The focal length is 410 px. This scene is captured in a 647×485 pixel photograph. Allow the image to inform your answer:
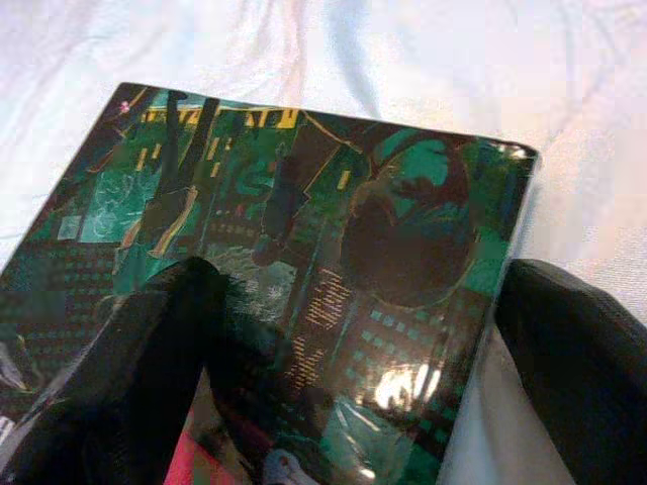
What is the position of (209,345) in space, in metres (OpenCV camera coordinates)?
(-0.026, 0.025, 0.095)

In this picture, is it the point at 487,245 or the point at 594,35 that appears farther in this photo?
the point at 594,35

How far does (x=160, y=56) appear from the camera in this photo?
194mm

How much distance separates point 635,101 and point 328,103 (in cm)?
9.1

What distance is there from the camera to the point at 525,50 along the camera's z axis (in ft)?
0.420

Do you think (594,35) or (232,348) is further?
(594,35)

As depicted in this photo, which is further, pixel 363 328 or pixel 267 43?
pixel 267 43

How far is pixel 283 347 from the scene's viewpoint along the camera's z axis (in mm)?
91

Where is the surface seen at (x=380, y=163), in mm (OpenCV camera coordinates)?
(15, -19, 101)

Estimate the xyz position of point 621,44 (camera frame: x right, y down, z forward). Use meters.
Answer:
(0.087, -0.056, 0.118)

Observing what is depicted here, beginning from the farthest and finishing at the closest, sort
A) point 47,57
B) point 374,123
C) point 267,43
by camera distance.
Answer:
point 47,57
point 267,43
point 374,123

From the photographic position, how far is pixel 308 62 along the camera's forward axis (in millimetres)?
156

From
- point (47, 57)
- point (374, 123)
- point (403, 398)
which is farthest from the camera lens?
point (47, 57)

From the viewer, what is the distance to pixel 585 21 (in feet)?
0.404

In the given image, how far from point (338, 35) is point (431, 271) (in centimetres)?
11.1

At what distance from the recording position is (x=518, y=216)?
0.278ft

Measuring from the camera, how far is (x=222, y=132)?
12.6 cm

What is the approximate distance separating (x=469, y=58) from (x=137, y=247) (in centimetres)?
12.1

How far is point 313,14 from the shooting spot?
164mm

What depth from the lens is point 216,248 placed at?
109mm

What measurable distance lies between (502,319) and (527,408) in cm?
2.2

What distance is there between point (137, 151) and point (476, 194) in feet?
0.351

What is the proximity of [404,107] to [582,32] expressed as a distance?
5.6 cm
